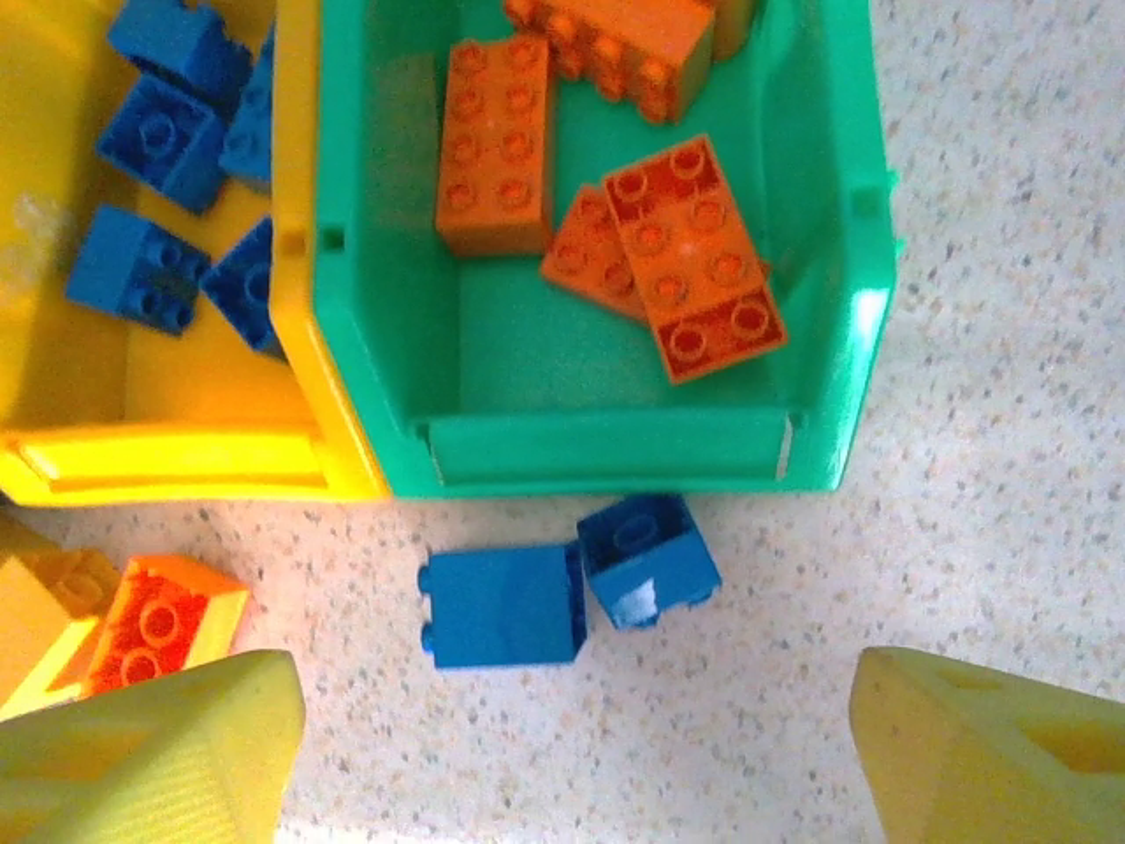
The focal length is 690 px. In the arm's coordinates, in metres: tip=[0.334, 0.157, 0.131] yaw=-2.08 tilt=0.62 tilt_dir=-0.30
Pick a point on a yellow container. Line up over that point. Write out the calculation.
Yellow container: pixel (118, 412)
Spot straight below the gripper: (623, 609)
Gap right in the image ~ -0.173 m
Gap up in the image ~ 0.062 m
Image right, in the arm's axes = (cos(yaw), sin(yaw)) = (cos(-2.08), sin(-2.08)) = (-0.487, -0.873)
Image up, in the arm's axes = (-sin(yaw), cos(yaw)) = (0.873, -0.487)
Move = gap right * image right + gap up * image up = -0.173 * (-0.487, -0.873) + 0.062 * (0.873, -0.487) = (0.138, 0.121) m
New position = tip + move = (0.334, 0.157) + (0.138, 0.121) = (0.472, 0.278) m
Length of the move = sqrt(0.138**2 + 0.121**2) = 0.184 m
Already lined up (within 0.02 m)? 0.184 >= 0.02, so no
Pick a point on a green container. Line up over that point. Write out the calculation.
Green container: pixel (494, 385)
Spot straight below the gripper: (623, 609)
Gap right in the image ~ -0.042 m
Gap up in the image ~ 0.066 m
Image right, in the arm's axes = (cos(yaw), sin(yaw)) = (cos(-2.08), sin(-2.08)) = (-0.487, -0.873)
Image up, in the arm's axes = (-sin(yaw), cos(yaw)) = (0.873, -0.487)
Move = gap right * image right + gap up * image up = -0.042 * (-0.487, -0.873) + 0.066 * (0.873, -0.487) = (0.078, 0.005) m
New position = tip + move = (0.334, 0.157) + (0.078, 0.005) = (0.412, 0.162) m
Length of the move = sqrt(0.078**2 + 0.005**2) = 0.078 m
Already lined up (within 0.02 m)? 0.078 >= 0.02, so no
